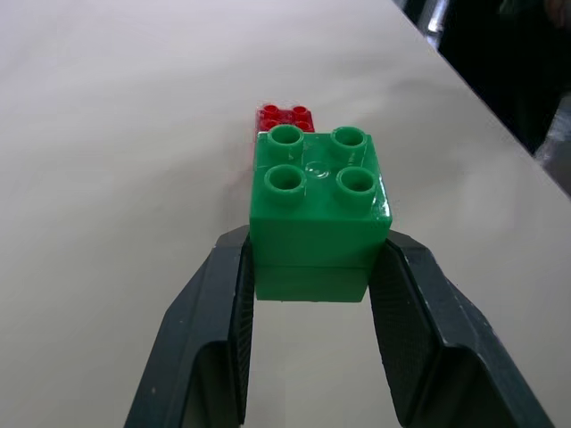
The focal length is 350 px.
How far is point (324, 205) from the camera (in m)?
0.084
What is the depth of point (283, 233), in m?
0.085
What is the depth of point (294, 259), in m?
0.091
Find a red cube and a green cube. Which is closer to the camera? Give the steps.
Red cube: at (285, 117), depth ≈ 21.4 cm
Green cube: at (317, 209), depth ≈ 8.3 cm
Compare the depths: 8.3 < 21.4
Closer to the camera: green cube
